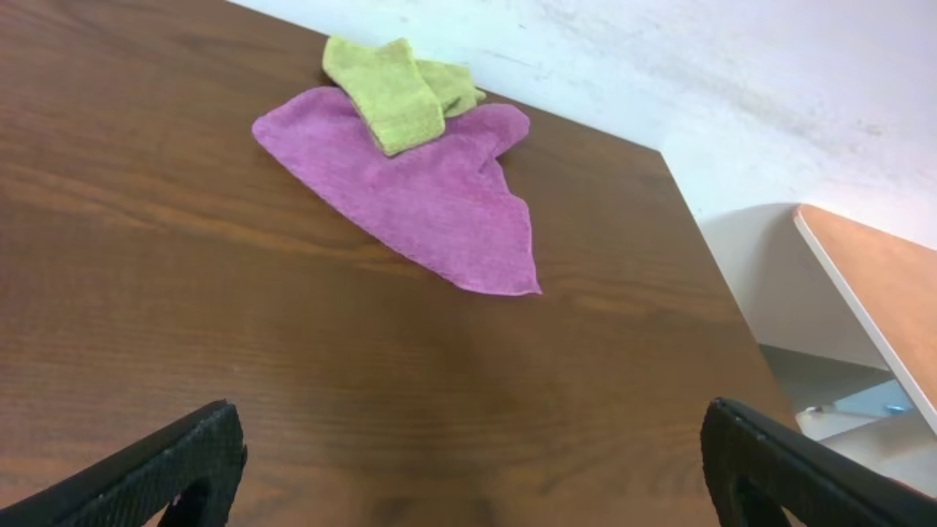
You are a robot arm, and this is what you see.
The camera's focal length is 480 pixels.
Lateral offset, tool tip to the purple cloth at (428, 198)? Round it. 4 centimeters left.
What distance along the pointing axis separates the jaws from the purple cloth? Round it. 39 centimeters.
